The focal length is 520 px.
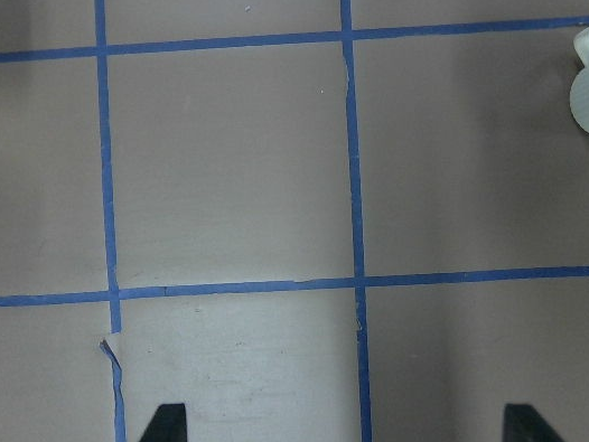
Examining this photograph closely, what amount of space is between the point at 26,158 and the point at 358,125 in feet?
1.064

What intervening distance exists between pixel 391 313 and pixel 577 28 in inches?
12.73

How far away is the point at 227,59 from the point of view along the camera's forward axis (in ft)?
1.650

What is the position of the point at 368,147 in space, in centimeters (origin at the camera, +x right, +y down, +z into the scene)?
(7.1, -7.1, 49.7)

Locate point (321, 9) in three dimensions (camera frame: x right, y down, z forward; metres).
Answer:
(0.026, -0.202, 0.500)

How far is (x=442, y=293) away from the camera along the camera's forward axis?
0.493 meters

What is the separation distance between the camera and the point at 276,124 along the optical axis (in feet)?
1.643

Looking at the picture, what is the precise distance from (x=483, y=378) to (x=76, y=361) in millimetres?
393

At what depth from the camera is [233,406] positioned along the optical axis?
500mm

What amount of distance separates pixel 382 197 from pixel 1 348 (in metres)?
0.399

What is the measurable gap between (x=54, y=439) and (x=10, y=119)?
31.6 centimetres

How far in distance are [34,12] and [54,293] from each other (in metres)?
0.274

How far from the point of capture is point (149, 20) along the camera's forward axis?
0.506 metres

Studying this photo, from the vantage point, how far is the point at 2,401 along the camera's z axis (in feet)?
1.668

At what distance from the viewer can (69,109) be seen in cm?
50.8

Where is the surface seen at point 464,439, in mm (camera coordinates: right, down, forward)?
(162, 209, 491)

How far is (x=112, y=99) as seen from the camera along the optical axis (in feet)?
1.663

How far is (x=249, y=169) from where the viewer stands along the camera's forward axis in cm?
50.1
